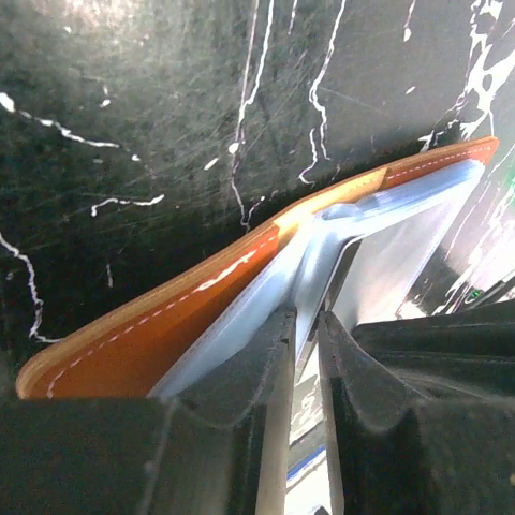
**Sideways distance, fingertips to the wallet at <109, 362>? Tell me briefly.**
About 40 mm left.

